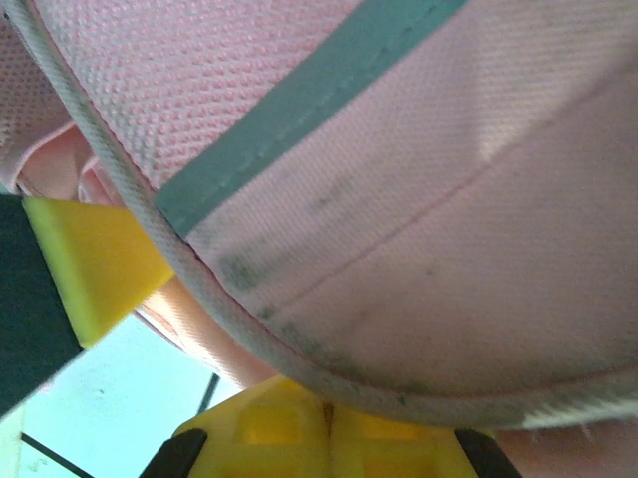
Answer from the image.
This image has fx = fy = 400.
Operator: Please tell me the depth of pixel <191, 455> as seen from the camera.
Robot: 5.7 cm
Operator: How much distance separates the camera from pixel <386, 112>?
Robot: 7.8 cm
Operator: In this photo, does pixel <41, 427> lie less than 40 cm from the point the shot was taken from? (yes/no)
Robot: yes
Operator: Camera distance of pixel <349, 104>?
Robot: 7.8 cm
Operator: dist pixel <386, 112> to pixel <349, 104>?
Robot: 0.7 cm
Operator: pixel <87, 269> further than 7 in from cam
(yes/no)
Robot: no
